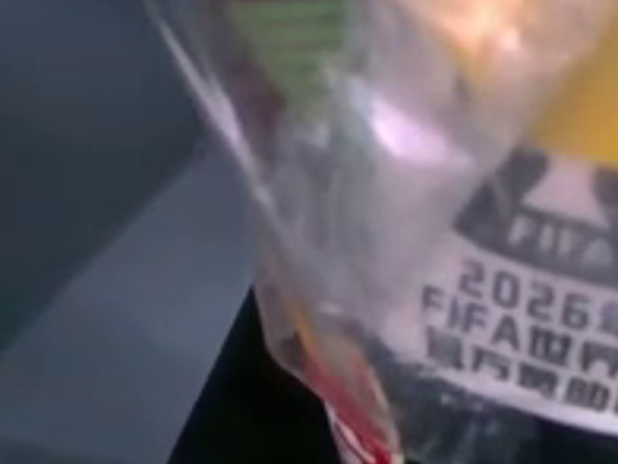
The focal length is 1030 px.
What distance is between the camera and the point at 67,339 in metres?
0.309

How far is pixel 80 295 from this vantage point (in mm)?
319

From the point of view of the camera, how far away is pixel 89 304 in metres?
0.317

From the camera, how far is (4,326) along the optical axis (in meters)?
0.309

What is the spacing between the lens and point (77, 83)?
1.231 feet

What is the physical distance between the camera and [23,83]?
37.2 cm
